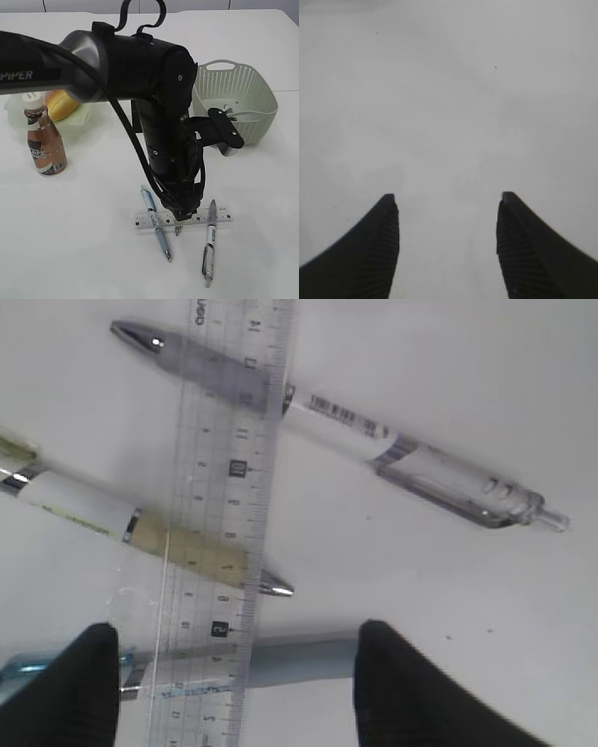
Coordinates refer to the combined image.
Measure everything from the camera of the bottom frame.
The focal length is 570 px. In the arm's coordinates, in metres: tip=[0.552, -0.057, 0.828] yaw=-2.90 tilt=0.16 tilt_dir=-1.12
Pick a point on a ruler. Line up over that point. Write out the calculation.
Ruler: pixel (220, 532)
Where the gripper would land: (240, 585)
Gap right in the picture ≈ -0.006 m
Gap up in the picture ≈ 0.016 m
Picture right, in the arm's axes = (cos(yaw), sin(yaw)) = (cos(-2.90), sin(-2.90)) = (-0.971, -0.239)
Picture up, in the arm's axes = (-sin(yaw), cos(yaw)) = (0.239, -0.971)
Move = gap right × picture right + gap up × picture up = -0.006 × (-0.971, -0.239) + 0.016 × (0.239, -0.971) = (0.010, -0.014) m
New position = tip + move = (0.552, -0.057) + (0.010, -0.014) = (0.562, -0.071) m
Distance to move = √(0.010² + (-0.014)²) = 0.017 m
Already lined up (within 0.02 m)? 0.017 < 0.02, so yes
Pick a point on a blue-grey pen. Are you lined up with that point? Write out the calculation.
Blue-grey pen: pixel (203, 674)
Where the gripper would land: (240, 585)
Gap right in the picture ≈ -0.011 m
Gap up in the picture ≈ -0.028 m
Picture right, in the arm's axes = (cos(yaw), sin(yaw)) = (cos(-2.90), sin(-2.90)) = (-0.971, -0.239)
Picture up, in the arm's axes = (-sin(yaw), cos(yaw)) = (0.239, -0.971)
Move = gap right × picture right + gap up × picture up = -0.011 × (-0.971, -0.239) + (-0.028) × (0.239, -0.971) = (0.004, 0.030) m
New position = tip + move = (0.552, -0.057) + (0.004, 0.030) = (0.556, -0.027) m
Distance to move = √(0.004² + 0.030²) = 0.030 m
Lined up (within 0.02 m)? 0.030 ≥ 0.02, so no
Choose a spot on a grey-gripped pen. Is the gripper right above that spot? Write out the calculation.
Grey-gripped pen: pixel (343, 427)
Where the gripper would land: (240, 585)
Gap right in the picture ≈ 0.028 m
Gap up in the picture ≈ 0.047 m
Picture right, in the arm's axes = (cos(yaw), sin(yaw)) = (cos(-2.90), sin(-2.90)) = (-0.971, -0.239)
Picture up, in the arm's axes = (-sin(yaw), cos(yaw)) = (0.239, -0.971)
Move = gap right × picture right + gap up × picture up = 0.028 × (-0.971, -0.239) + 0.047 × (0.239, -0.971) = (-0.016, -0.052) m
New position = tip + move = (0.552, -0.057) + (-0.016, -0.052) = (0.536, -0.109) m
Distance to move = √((-0.016)² + (-0.052)²) = 0.054 m
Lined up (within 0.02 m)? 0.054 ≥ 0.02, so no
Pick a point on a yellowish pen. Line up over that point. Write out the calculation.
Yellowish pen: pixel (75, 503)
Where the gripper would land: (240, 585)
Gap right in the picture ≈ -0.047 m
Gap up in the picture ≈ 0.025 m
Picture right, in the arm's axes = (cos(yaw), sin(yaw)) = (cos(-2.90), sin(-2.90)) = (-0.971, -0.239)
Picture up, in the arm's axes = (-sin(yaw), cos(yaw)) = (0.239, -0.971)
Move = gap right × picture right + gap up × picture up = -0.047 × (-0.971, -0.239) + 0.025 × (0.239, -0.971) = (0.052, -0.013) m
New position = tip + move = (0.552, -0.057) + (0.052, -0.013) = (0.604, -0.070) m
Distance to move = √(0.052² + (-0.013)²) = 0.054 m
Already lined up (within 0.02 m)? 0.054 ≥ 0.02, so no
